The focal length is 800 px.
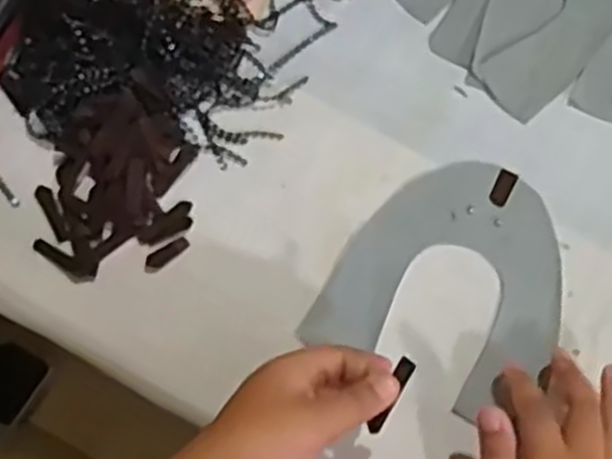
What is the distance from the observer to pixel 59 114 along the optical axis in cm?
52.6

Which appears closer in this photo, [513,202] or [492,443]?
[492,443]

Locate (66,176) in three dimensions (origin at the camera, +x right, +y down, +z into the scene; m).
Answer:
(-0.158, -0.035, 0.534)

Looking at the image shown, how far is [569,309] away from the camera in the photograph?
507mm

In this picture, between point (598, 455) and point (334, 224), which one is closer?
point (598, 455)

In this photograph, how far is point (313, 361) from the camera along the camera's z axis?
41.3 centimetres

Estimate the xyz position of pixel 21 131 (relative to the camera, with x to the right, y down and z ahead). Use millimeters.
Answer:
(-192, -66, 547)

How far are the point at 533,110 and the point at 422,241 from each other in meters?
0.13

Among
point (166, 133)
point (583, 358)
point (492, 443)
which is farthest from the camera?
point (166, 133)

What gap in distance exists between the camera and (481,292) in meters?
0.51

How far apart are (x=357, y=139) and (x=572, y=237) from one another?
158 mm

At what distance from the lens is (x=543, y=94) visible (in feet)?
1.84

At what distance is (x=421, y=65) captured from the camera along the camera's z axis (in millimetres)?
572

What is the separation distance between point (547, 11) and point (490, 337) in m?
0.25

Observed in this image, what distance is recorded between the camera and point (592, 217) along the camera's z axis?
1.730 ft

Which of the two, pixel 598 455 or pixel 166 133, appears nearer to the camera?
pixel 598 455

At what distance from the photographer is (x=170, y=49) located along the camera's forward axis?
549mm

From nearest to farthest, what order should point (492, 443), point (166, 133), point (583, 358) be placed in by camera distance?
point (492, 443), point (583, 358), point (166, 133)

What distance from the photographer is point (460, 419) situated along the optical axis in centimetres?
48.2

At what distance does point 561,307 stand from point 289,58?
0.25 m

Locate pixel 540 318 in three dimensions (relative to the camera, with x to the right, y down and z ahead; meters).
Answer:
(0.149, 0.057, 0.503)

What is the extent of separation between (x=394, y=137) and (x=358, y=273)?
0.340ft

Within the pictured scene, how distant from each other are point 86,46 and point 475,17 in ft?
0.91
